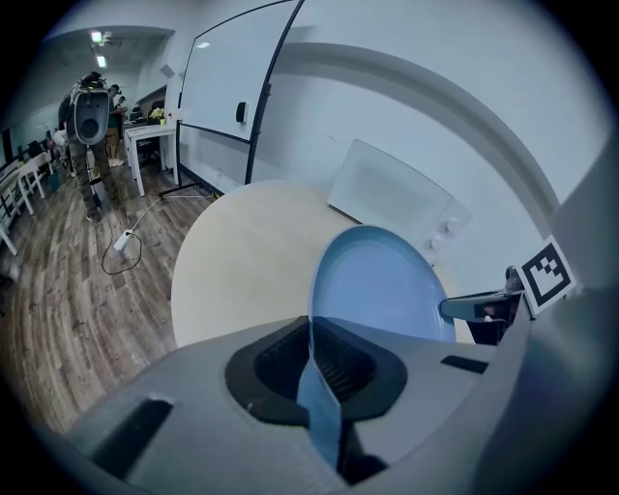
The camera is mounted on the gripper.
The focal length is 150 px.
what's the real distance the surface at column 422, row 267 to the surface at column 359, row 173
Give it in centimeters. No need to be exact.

Around 35 centimeters, point to point.

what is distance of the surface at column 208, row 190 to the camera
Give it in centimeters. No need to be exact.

Estimated at 153 centimeters.

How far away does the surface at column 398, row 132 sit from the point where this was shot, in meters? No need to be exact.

It's roughly 0.57 meters from the lens.

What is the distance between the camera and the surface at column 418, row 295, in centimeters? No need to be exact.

About 19 centimeters.

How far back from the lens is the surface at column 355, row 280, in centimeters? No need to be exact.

I'd estimate 16 centimeters.

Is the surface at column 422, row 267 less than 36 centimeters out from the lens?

yes

